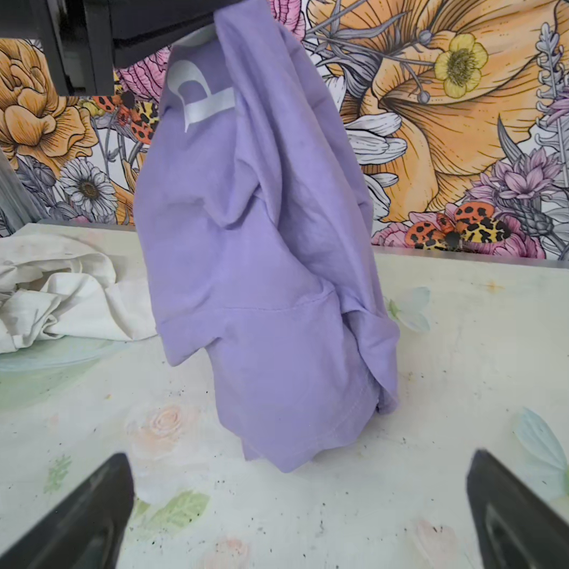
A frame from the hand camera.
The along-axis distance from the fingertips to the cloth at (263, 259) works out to 13 cm.
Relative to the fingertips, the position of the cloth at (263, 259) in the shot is higher.
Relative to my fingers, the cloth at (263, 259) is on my left.
